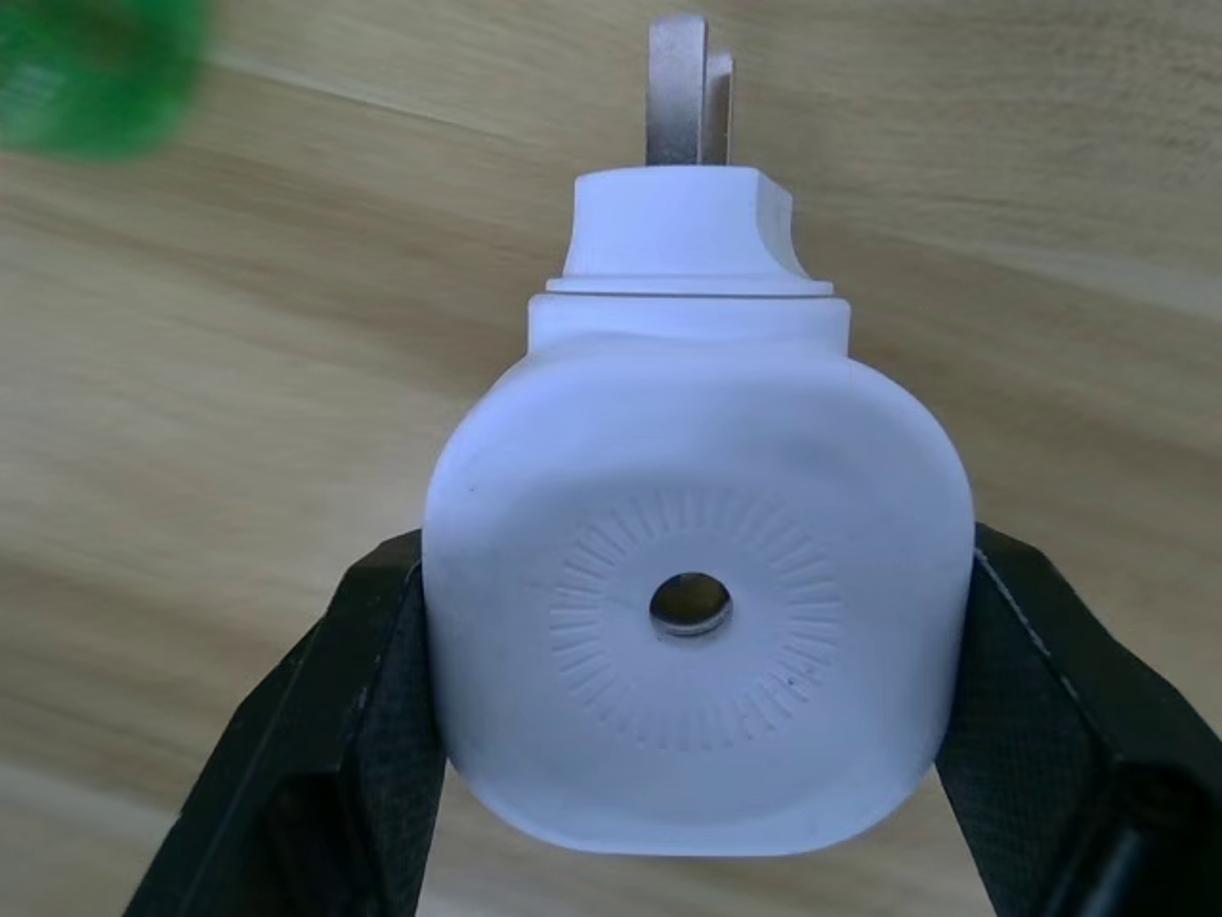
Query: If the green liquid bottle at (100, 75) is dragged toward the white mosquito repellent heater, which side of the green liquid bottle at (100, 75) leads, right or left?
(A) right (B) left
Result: (A) right
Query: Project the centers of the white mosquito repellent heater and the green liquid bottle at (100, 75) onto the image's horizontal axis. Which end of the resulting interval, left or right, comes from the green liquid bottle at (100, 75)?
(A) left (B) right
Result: (A) left
